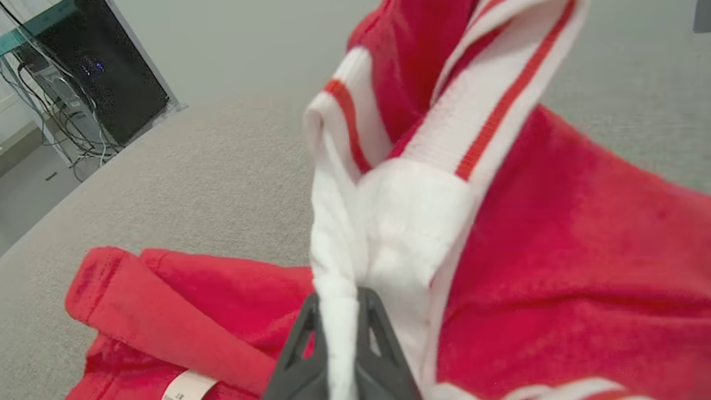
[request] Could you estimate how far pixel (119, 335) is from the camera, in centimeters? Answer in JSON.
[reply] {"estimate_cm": 19.4}
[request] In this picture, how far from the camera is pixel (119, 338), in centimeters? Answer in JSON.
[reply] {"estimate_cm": 19.5}
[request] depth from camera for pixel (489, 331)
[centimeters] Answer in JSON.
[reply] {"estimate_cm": 15.1}
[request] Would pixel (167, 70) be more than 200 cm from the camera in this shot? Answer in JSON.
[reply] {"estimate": false}
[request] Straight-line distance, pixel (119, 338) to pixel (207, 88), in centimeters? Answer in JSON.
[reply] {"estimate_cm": 86.8}
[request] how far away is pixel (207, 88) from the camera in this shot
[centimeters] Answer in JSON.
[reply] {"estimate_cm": 97.6}
